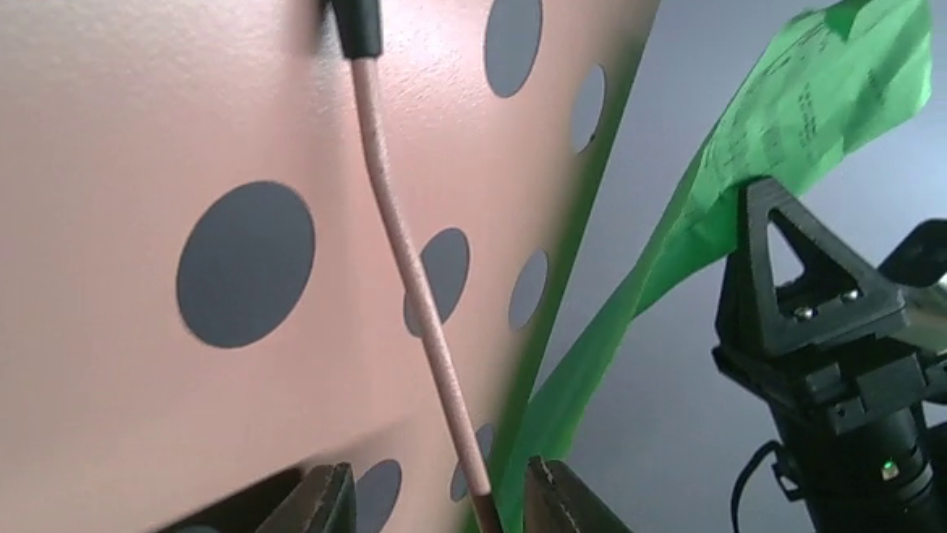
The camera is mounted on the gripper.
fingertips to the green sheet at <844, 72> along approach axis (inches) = 8
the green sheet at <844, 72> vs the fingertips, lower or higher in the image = higher
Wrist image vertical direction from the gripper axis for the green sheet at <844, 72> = up
